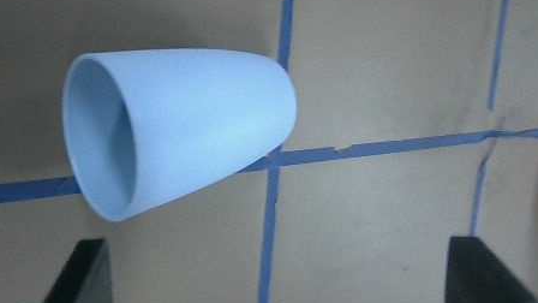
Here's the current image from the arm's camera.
<question>Give the horizontal offset in the image from the fingertips to the cup at x=161, y=123.</question>
<answer>left: 4.4 centimetres</answer>
<question>Along the tool's up/down axis, how far is the cup at x=161, y=123 from the gripper's pointing line?</question>
<answer>up: 1.9 centimetres</answer>
<question>Given the gripper's current pointing direction, how far ahead of the fingertips is the cup at x=161, y=123?</question>
<answer>7.7 centimetres</answer>
